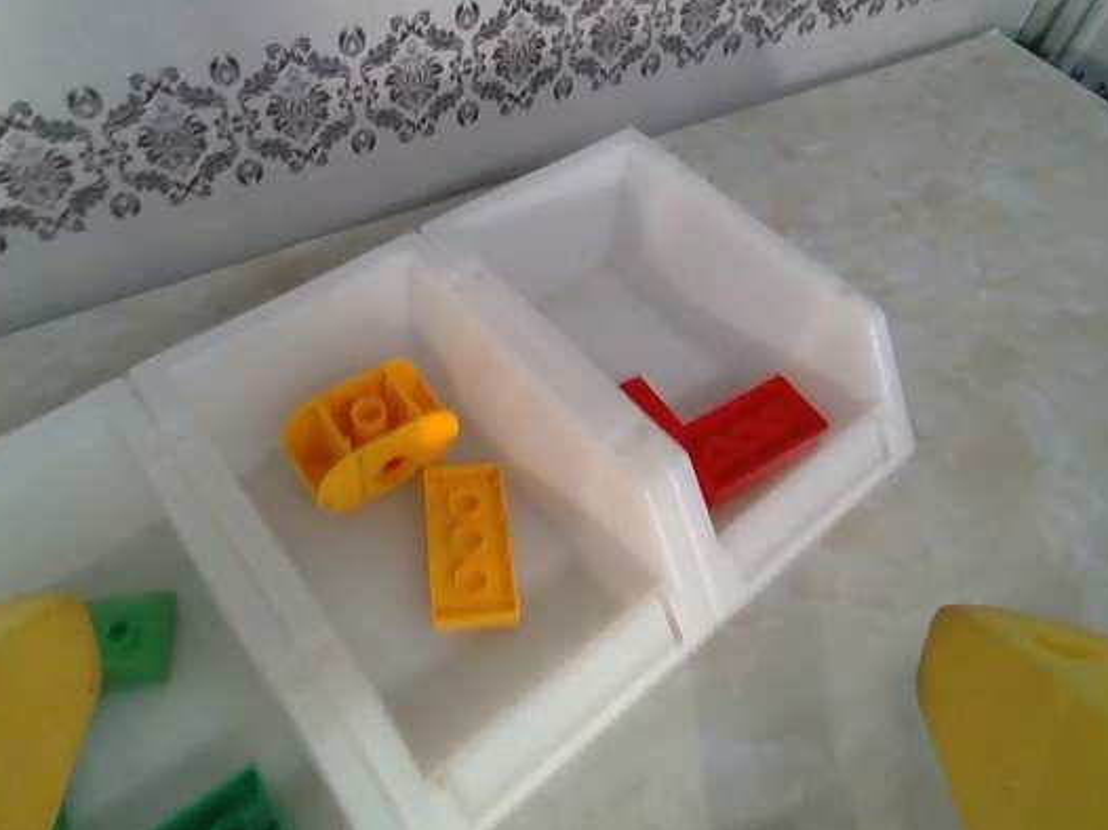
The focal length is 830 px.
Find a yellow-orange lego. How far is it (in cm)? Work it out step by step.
Position in the image: (475, 582)
Edge pixels: (464, 465), (477, 627)
Span in the image = √((477 − 464)² + (627 − 465)²) = 163 px
Physical span ≈ 6.5 cm
Distance = focal length × physical span ÷ span in the image = 830 × 6.5 ÷ 163 = 33.1 cm
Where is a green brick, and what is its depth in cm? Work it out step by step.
Position in the image: (131, 624)
Edge pixels: (131, 597), (144, 684)
Span in the image = √((144 − 131)² + (684 − 597)²) = 88 px
Physical span ≈ 2.9 cm
Distance = focal length × physical span ÷ span in the image = 830 × 2.9 ÷ 88 = 27.4 cm
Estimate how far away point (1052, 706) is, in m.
0.073
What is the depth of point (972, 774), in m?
0.085
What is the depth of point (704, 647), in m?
0.312
